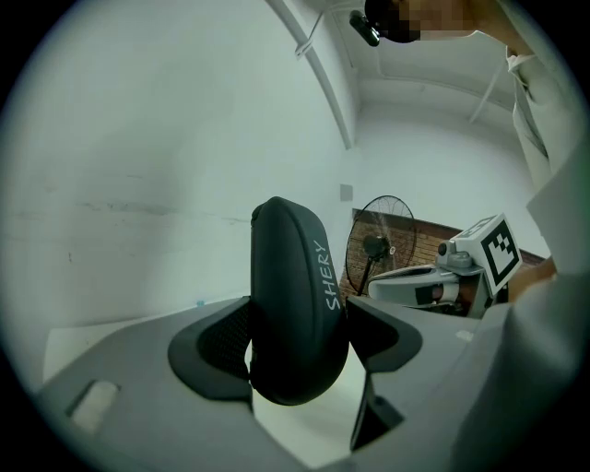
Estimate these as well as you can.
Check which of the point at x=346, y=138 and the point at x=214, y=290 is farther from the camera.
the point at x=346, y=138

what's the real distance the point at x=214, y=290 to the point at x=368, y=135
7.2 ft

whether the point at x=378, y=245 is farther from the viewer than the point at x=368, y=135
no

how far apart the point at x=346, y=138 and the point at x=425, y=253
5.3 ft

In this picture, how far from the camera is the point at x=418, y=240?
4.4 ft

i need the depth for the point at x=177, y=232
1.0 ft

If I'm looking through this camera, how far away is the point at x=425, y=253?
4.3 ft

